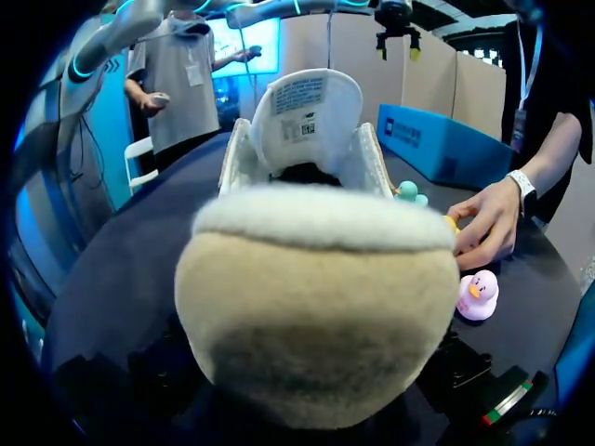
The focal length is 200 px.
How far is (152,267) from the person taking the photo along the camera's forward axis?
155 mm

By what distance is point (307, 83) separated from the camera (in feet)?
0.298

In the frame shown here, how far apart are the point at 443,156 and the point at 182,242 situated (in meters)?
0.455

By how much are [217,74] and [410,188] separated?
184.3cm

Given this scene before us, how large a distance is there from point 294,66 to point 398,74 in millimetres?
949

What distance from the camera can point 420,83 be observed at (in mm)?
1247

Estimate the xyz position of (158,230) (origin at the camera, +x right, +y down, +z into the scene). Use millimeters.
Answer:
(-202, 3, 203)

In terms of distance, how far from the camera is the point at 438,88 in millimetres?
1273

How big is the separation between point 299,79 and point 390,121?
20.56 inches

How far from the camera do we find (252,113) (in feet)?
5.500

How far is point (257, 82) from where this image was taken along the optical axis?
4.643ft

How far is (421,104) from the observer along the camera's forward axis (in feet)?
4.565

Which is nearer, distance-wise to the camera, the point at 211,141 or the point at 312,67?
the point at 211,141

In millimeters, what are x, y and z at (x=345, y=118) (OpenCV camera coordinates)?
(23, -75, 116)

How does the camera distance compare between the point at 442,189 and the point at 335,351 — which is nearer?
the point at 335,351

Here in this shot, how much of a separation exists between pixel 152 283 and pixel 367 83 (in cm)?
192.1

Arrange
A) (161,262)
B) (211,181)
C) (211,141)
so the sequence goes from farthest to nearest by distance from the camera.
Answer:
(211,141), (211,181), (161,262)

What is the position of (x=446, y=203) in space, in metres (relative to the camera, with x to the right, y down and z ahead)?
(0.231, -0.042, 0.273)

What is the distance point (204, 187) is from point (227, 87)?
6.550 ft

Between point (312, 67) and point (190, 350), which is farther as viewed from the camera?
point (312, 67)

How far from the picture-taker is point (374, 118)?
152.0 centimetres

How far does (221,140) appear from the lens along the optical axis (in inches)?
24.47

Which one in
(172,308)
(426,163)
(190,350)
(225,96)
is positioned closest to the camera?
(190,350)
